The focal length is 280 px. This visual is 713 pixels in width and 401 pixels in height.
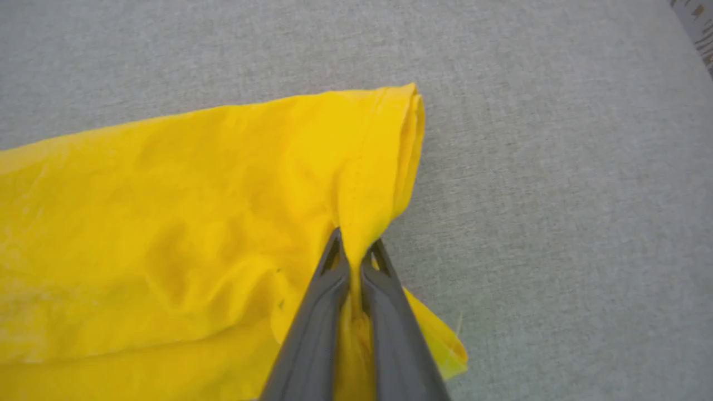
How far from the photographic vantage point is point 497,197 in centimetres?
12.6

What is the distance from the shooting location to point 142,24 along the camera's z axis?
0.150 m

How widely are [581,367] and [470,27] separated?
6.78 inches

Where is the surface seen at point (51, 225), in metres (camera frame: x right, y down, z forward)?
(-0.133, 0.011, 0.114)

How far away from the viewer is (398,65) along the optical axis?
13.8 cm

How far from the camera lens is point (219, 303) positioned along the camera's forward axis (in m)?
0.104

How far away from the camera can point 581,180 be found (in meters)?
0.128

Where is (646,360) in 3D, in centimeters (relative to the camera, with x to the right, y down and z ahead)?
(13.2, 7.2, 11.5)

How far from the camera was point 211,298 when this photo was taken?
0.104m

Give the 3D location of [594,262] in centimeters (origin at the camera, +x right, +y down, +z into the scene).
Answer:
(10.9, 2.8, 12.1)

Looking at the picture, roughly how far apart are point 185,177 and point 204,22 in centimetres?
9.4

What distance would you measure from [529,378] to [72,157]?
222 millimetres

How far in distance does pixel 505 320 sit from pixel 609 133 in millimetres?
106

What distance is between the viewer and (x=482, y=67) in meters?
0.138

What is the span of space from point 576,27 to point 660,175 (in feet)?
0.295

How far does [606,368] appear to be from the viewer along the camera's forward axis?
115 millimetres

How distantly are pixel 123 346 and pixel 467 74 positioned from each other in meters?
0.196

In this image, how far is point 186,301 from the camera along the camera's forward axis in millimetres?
106

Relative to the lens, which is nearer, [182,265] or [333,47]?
[182,265]
